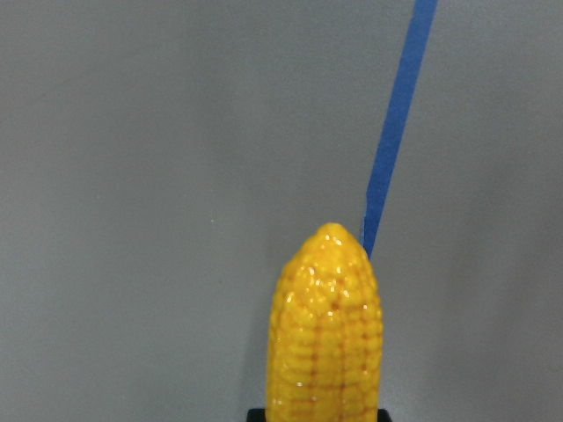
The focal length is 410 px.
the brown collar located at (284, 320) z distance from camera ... No brown collar in this image.
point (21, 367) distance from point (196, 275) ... 125 mm.
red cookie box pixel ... Red cookie box not found.
